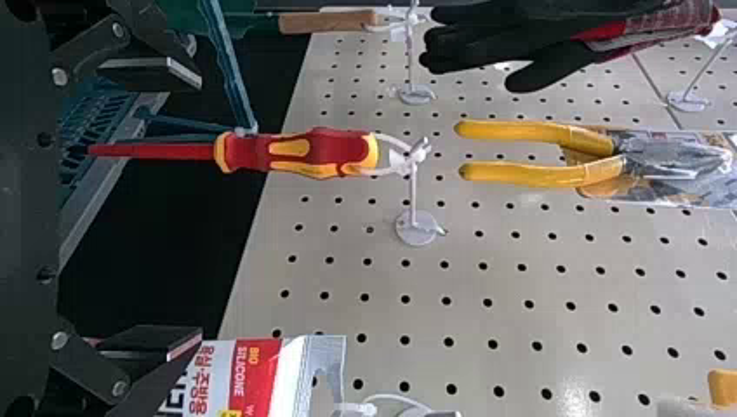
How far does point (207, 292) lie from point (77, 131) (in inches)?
7.60

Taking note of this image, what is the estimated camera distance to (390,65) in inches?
17.64

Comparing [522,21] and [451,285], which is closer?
[451,285]

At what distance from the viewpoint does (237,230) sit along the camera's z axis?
1.119ft

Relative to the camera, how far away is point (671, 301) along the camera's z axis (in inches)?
10.42

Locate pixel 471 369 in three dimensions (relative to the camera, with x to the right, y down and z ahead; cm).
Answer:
(6.2, 10.4, 24.0)

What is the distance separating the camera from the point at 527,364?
0.790ft

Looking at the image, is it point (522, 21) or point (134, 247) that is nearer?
point (522, 21)

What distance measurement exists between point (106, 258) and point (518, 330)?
0.345 m

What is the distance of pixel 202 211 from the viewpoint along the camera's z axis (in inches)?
14.05

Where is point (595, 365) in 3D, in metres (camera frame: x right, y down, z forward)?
(0.142, 0.102, 0.240)

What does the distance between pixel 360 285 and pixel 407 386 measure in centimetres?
7.5

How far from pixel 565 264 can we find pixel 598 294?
2.9cm

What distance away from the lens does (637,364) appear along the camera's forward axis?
240 millimetres

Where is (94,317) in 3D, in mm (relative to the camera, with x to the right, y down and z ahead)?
(-223, 88, 298)

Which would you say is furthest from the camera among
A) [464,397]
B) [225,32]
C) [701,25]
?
[701,25]

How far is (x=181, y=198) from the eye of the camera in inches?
14.37

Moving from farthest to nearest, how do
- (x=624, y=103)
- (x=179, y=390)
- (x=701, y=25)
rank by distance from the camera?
1. (x=624, y=103)
2. (x=701, y=25)
3. (x=179, y=390)

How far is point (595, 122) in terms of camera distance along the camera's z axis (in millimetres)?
381

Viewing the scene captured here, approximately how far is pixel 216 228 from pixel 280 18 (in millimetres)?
203

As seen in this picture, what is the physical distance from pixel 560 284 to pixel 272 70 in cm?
40.5

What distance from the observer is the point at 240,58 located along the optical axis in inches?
19.62
